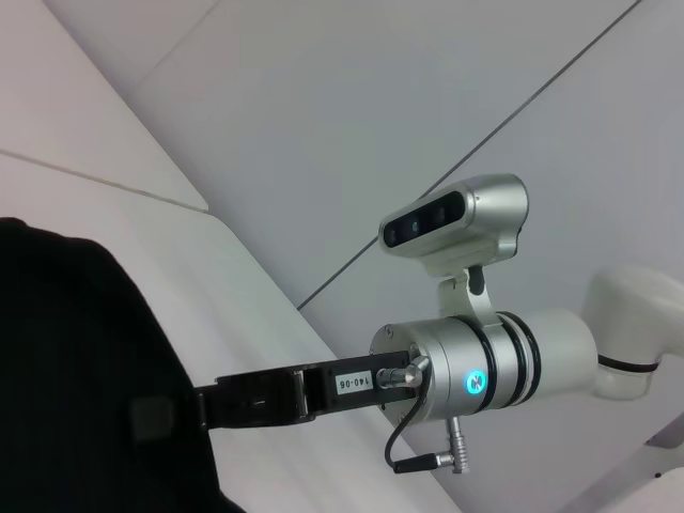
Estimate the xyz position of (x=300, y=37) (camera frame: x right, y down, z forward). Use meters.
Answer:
(-0.042, -0.277, 0.817)

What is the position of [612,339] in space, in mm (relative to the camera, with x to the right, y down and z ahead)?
(195, 56, 461)

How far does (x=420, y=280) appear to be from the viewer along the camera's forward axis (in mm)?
786

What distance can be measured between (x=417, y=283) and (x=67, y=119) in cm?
42.2

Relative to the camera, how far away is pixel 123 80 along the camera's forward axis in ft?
2.878

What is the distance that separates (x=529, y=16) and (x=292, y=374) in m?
0.589

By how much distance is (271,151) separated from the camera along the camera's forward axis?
2.717 feet

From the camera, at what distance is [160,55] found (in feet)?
2.831

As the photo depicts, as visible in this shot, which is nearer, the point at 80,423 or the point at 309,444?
the point at 80,423

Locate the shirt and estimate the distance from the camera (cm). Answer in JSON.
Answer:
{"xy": [75, 374], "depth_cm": 33.3}

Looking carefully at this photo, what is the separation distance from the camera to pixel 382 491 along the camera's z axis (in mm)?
595

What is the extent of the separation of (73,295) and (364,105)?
0.510 metres

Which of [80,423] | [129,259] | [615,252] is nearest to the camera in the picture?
[80,423]

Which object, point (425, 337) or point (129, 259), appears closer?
point (425, 337)

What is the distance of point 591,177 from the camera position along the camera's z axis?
29.07 inches

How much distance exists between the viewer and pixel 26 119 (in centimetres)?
55.1

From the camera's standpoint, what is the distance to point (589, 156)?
73.8 cm

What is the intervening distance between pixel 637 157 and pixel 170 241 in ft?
1.678
